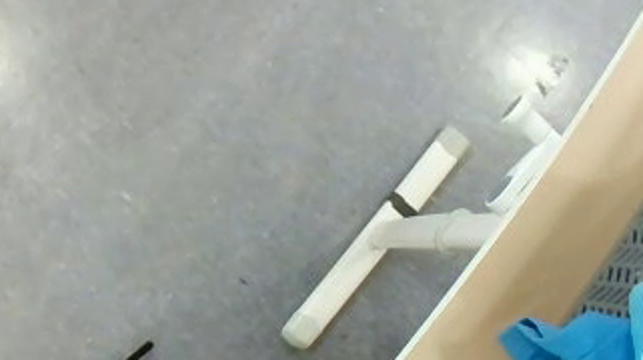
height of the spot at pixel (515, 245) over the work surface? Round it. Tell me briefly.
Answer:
It's 0 cm up.
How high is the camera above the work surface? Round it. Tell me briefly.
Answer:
It's 48 cm up.
